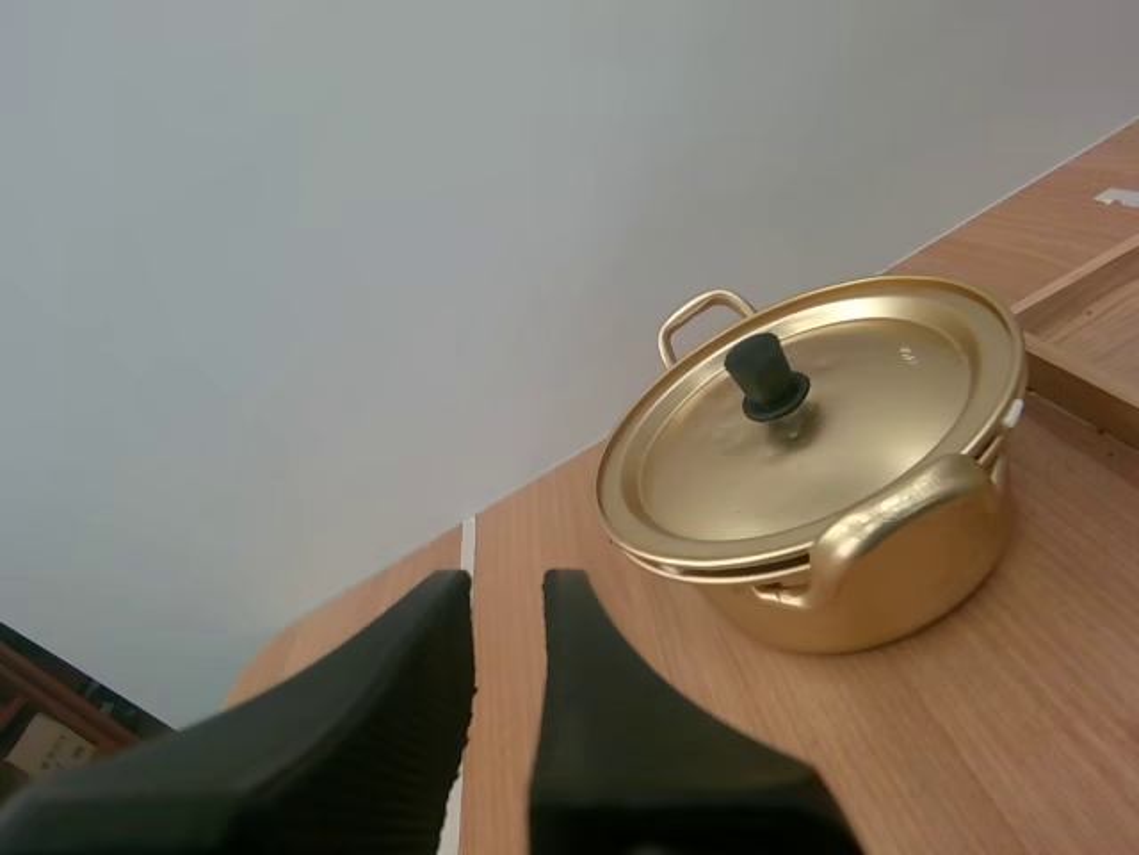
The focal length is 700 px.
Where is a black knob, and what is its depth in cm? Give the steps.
Position in the image: (767, 378)
Edges: (747, 337), (786, 415)
Size in the image = sqrt((786 - 747)^2 + (415 - 337)^2) = 87 px
Actual size: about 3.3 cm
Distance from the camera = focal length * actual size / size in the image = 700 * 3.3 / 87 = 26.6 cm
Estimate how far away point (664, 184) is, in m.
0.425
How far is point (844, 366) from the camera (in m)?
0.267
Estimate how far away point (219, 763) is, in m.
0.059
